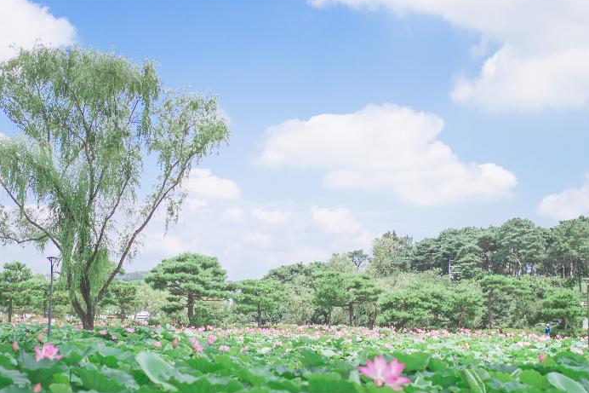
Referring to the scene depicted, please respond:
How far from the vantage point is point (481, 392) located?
196 cm

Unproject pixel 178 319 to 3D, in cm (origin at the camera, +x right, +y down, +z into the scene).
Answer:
(-563, 593, 2558)

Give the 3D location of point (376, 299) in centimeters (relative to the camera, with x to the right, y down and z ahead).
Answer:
(398, 502, 2631)

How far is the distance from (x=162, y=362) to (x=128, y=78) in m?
12.9

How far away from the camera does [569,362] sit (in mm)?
3269

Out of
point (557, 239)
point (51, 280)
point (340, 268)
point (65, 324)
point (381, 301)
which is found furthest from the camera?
point (557, 239)

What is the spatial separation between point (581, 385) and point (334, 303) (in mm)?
24106

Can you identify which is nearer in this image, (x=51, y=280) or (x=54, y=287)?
(x=51, y=280)

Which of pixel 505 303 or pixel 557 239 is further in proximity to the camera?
pixel 557 239

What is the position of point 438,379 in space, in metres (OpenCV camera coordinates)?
(0.61, 0.78, 2.31)

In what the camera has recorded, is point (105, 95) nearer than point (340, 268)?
Yes

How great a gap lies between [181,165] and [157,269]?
11076 mm

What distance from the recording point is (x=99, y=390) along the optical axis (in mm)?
1665

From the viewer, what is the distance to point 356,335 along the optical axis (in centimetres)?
1586

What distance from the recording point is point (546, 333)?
951 inches

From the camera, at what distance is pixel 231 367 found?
2268mm

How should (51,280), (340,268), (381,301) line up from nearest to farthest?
1. (51,280)
2. (381,301)
3. (340,268)

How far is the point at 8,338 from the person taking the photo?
11.4 meters

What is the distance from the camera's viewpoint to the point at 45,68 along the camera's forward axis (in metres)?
13.3

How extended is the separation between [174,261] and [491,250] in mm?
43967

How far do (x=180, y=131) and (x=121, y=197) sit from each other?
7.68 feet

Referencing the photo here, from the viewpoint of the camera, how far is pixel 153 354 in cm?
198

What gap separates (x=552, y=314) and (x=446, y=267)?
32722 mm
